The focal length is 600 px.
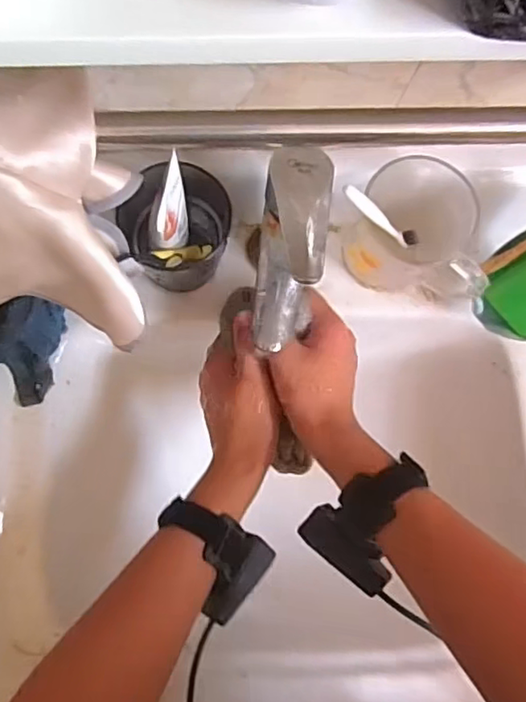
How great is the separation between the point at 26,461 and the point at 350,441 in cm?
27.4

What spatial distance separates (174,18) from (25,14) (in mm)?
52

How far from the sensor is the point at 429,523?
0.399 metres

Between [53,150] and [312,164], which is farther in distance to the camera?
[312,164]

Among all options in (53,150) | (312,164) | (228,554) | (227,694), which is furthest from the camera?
(227,694)

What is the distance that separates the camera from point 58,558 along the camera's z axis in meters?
0.519

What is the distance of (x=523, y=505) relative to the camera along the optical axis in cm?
54.6

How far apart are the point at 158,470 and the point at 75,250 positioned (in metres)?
0.347

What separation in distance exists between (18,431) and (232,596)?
0.731 ft

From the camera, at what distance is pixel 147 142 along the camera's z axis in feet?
1.508

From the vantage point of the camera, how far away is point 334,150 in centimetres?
50.3

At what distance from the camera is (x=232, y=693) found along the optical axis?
19.39 inches

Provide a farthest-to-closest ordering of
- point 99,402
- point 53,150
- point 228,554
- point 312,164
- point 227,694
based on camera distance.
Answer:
point 99,402, point 227,694, point 228,554, point 312,164, point 53,150

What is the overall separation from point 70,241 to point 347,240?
1.069 feet

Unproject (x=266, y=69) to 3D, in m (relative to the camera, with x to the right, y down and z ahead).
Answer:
(0.001, -0.192, 0.400)

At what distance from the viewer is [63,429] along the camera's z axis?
0.530 metres

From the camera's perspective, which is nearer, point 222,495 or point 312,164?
point 312,164

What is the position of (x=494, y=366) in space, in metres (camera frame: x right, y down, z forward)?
(0.205, 0.012, 0.566)

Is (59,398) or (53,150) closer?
(53,150)

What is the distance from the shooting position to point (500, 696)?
359 mm

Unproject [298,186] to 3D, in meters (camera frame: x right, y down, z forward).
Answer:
(0.022, -0.109, 0.394)

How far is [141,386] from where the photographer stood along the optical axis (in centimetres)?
59.1

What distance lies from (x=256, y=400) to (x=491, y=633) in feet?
0.690
